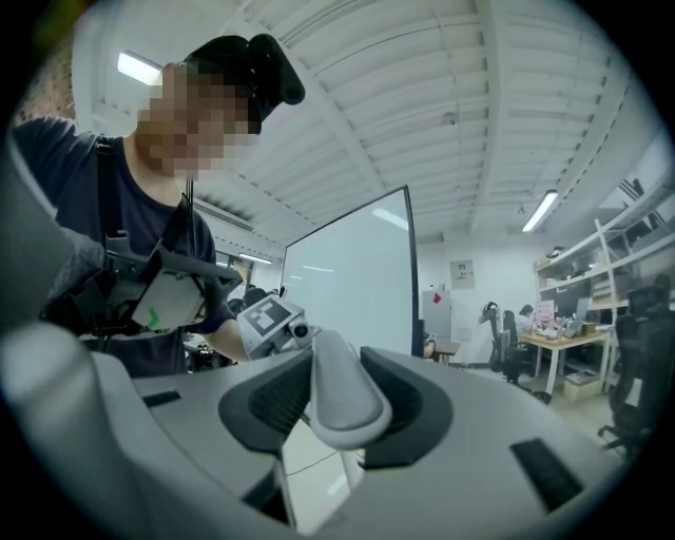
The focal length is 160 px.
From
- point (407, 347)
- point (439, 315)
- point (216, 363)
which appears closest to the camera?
point (407, 347)

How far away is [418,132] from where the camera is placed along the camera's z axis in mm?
1282

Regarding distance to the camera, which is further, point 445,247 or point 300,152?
point 445,247

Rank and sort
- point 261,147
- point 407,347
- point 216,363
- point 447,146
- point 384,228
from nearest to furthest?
point 407,347, point 384,228, point 216,363, point 447,146, point 261,147

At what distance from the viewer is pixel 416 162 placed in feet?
5.543

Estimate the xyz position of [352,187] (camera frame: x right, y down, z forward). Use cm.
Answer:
(26.3, -123.6, 229.3)

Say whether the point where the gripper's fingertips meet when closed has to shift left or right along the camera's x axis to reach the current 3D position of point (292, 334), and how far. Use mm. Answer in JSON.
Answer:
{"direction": "left", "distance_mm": 48}

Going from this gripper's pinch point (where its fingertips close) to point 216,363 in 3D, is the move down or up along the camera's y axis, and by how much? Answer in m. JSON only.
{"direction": "down", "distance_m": 0.820}

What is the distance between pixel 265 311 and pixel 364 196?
8.713 feet

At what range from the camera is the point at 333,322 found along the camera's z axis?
81.1 cm

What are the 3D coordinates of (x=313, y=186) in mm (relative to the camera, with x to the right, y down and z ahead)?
(-342, -1269, 2316)

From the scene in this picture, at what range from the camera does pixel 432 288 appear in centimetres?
309.2

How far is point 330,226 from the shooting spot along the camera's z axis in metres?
1.019

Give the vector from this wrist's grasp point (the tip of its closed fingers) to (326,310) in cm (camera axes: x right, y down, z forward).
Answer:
(-4.5, 19.2, 77.2)

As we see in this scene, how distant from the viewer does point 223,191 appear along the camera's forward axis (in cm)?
236.1

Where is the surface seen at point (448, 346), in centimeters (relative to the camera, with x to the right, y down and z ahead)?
(134.4, 94.3, 154.5)

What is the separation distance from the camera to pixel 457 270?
287.2 cm

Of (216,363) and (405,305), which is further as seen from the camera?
(216,363)

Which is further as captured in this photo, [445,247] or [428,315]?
[445,247]

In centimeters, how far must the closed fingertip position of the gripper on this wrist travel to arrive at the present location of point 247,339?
12.8

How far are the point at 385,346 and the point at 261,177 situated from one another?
8.662 feet

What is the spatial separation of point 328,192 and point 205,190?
2.304m

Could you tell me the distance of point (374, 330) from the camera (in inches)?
24.52

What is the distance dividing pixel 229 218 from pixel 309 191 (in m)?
1.766

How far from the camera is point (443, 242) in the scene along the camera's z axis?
3158 mm

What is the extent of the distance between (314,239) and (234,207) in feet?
9.169

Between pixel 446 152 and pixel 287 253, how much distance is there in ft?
7.168
